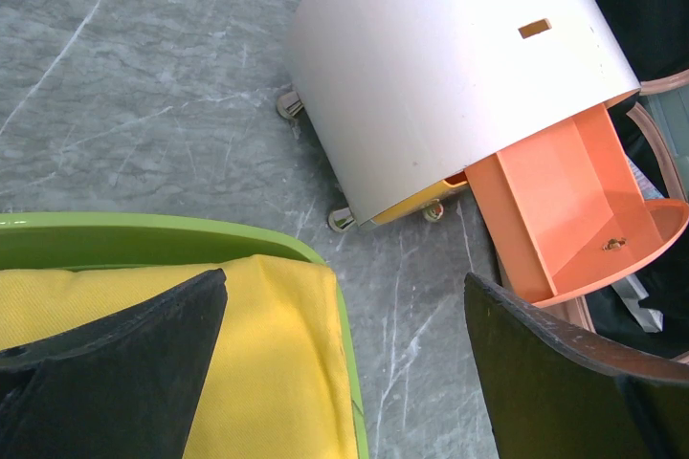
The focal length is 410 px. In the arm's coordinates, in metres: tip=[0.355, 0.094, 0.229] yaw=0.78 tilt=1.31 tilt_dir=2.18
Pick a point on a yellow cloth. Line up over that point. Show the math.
Yellow cloth: pixel (275, 408)
Where the gripper would land: (233, 326)
Error right in the picture ~ 0.031 m
Error up in the picture ~ -0.047 m
Picture right, in the arm's axes = (cos(yaw), sin(yaw)) = (cos(0.78), sin(0.78)) = (0.711, 0.703)
Picture up, in the arm's axes = (-sin(yaw), cos(yaw)) = (-0.703, 0.711)
Move = error right * picture right + error up * picture up = 0.031 * (0.711, 0.703) + (-0.047) * (-0.703, 0.711) = (0.055, -0.012) m
Target = tip + move = (0.355, 0.094) + (0.055, -0.012) = (0.410, 0.082) m
Length of the move = sqrt(0.055**2 + (-0.012)**2) = 0.056 m
Lined up before moving (within 0.02 m)? 0.056 >= 0.02, so no
